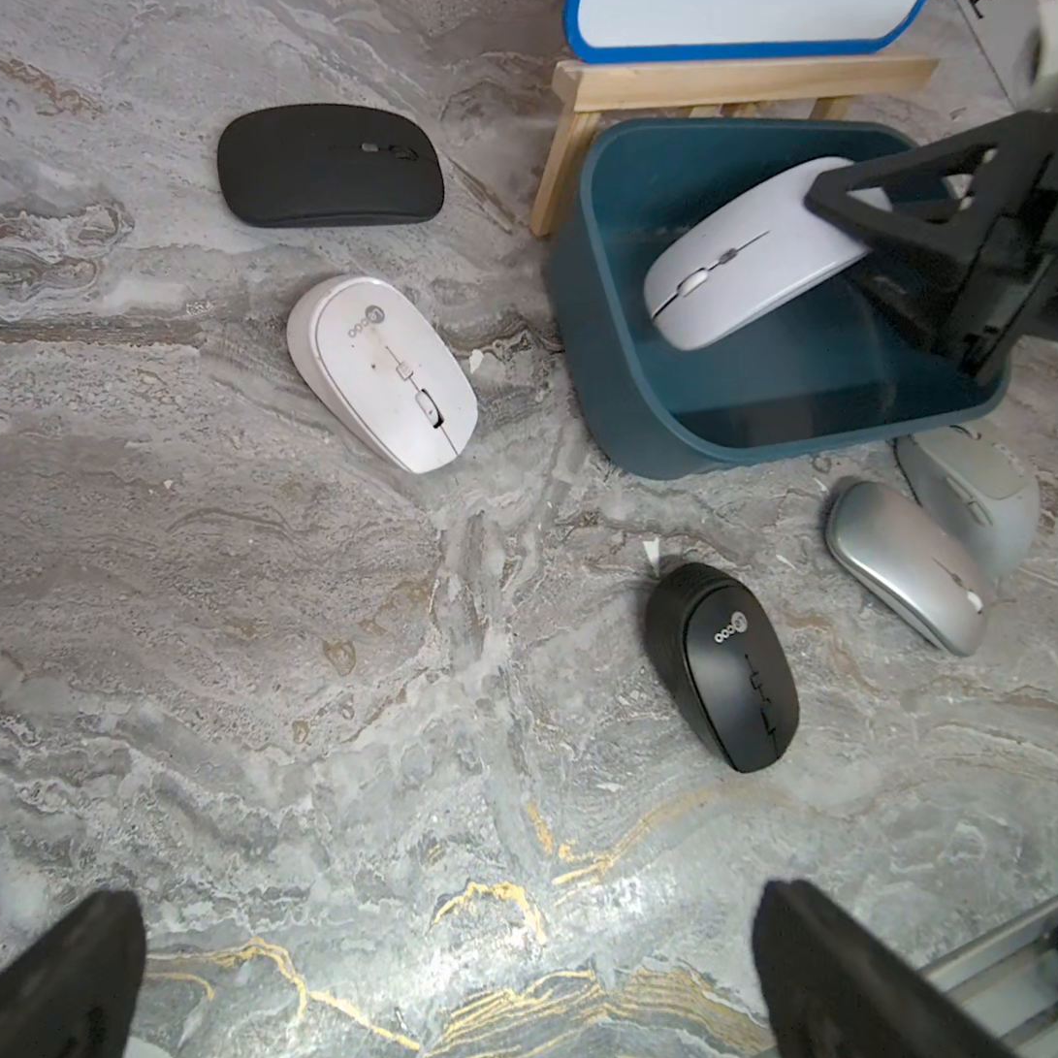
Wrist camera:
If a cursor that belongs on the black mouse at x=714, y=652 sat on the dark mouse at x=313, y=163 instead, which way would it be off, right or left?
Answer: left
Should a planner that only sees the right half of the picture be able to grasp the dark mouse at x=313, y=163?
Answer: no
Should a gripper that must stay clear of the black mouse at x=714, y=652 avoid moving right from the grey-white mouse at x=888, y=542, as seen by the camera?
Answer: no
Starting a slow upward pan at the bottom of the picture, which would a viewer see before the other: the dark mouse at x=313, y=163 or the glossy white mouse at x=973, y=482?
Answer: the glossy white mouse
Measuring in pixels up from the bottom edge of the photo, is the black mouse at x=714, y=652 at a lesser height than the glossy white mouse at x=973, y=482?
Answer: yes
